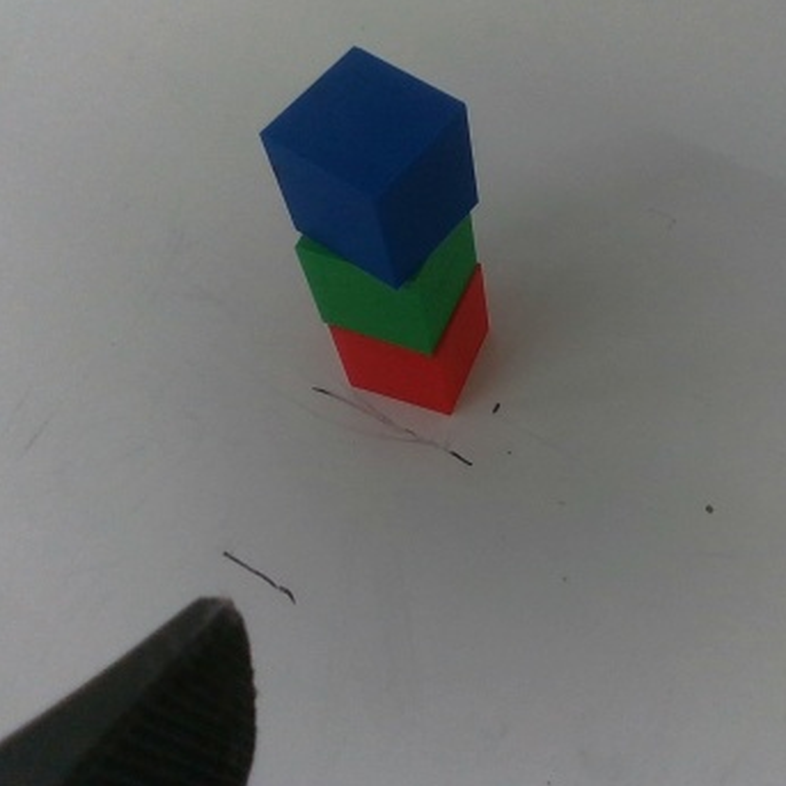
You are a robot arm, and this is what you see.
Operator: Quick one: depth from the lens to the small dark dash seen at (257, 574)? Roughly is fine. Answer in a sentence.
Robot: The small dark dash seen at (257, 574) sits about 433 mm away.
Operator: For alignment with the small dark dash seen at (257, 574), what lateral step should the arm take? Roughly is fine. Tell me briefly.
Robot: Just about 112 mm to the left.
